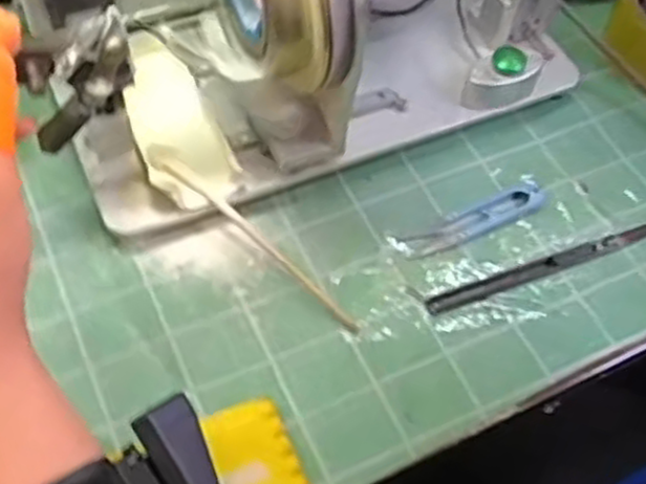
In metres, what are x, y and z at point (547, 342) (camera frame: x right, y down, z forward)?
(0.136, 0.060, 0.481)

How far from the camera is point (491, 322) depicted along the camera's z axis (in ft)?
1.596

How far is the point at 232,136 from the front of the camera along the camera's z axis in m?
0.525

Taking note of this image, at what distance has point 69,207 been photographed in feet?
1.699

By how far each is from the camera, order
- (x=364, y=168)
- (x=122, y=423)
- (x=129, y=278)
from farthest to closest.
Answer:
(x=364, y=168) > (x=129, y=278) > (x=122, y=423)

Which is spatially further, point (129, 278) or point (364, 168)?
point (364, 168)

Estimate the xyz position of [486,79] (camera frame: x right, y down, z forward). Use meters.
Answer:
(0.110, -0.110, 0.538)

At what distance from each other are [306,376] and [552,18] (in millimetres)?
328

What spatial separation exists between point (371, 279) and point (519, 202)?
11.8cm

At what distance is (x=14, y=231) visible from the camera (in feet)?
1.172

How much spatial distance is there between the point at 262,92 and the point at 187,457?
0.195 m

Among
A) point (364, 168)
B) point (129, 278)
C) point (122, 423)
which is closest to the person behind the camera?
point (122, 423)

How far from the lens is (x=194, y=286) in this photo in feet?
1.601

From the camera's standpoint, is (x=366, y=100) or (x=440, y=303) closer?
(x=440, y=303)

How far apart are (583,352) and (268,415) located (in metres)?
0.193

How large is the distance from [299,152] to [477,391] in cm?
18.0

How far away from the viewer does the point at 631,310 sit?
49.9cm

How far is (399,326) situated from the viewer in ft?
1.561

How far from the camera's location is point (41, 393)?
0.358 m

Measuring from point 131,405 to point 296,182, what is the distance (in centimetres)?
17.6

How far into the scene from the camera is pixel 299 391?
1.485 feet

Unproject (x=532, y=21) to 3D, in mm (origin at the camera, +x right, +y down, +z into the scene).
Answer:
(155, -163, 590)

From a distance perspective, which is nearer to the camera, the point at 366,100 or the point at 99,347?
the point at 99,347
